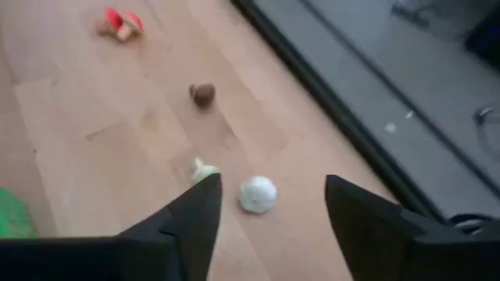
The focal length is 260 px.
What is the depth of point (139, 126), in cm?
27.7
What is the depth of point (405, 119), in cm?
137.9
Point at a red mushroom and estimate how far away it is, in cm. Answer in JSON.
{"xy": [117, 22], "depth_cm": 31.9}
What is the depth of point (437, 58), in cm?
169.1
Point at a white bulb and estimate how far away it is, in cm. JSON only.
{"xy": [256, 193], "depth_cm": 22.8}
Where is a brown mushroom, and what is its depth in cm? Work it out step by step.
Pixel: (202, 94)
Edges: (202, 84), (202, 108)
Apparent span = 108 - 84 = 24 px
Physical span ~ 2.6 cm
Distance from the camera = focal length * physical span / apparent span = 260 * 2.6 / 24 = 28.2 cm
